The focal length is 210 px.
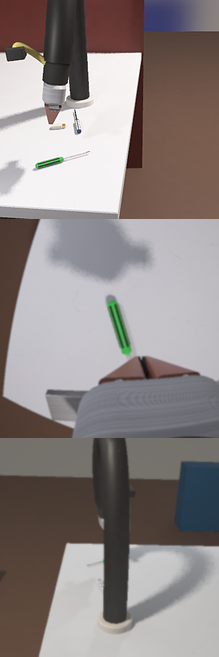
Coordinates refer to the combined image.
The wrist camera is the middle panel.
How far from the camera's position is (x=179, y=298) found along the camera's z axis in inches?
9.15

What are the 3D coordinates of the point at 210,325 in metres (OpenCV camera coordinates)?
(0.122, -0.001, 0.232)

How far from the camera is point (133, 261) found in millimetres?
233

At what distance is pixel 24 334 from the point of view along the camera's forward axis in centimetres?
26.9

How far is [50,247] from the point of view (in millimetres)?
244

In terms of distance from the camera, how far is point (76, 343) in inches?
10.22

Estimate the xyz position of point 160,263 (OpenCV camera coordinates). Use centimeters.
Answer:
(6.0, -7.5, 22.9)

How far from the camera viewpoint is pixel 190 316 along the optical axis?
0.768ft

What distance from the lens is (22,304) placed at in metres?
0.262

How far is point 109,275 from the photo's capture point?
0.239m
